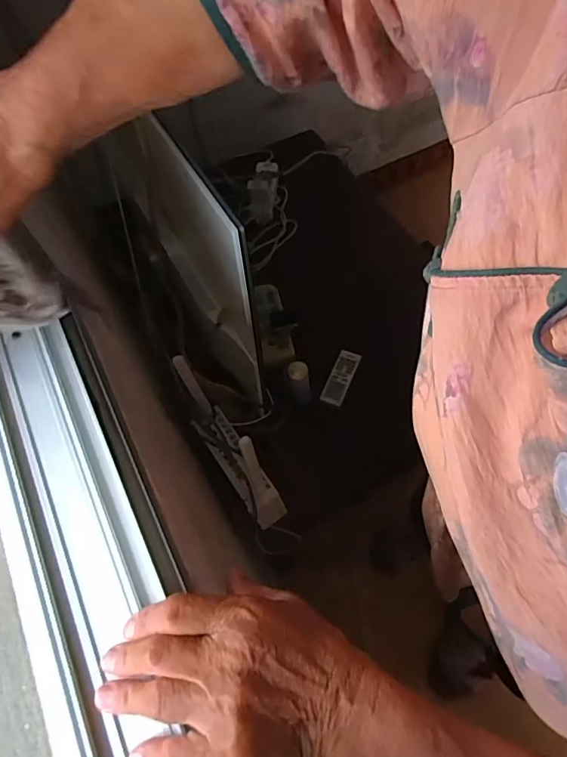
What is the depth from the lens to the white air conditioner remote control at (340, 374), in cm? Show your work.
Opposite edges: (352, 352), (329, 405)
Actual size parallel to the image plane ≈ 11.6 cm
Apparent size = √((352 - 329)² + (405 - 352)²) = 58 px
Focal length ≈ 480 px
Distance = focal length · actual size / apparent size = 480 · 11.6 / 58 = 96.0 cm
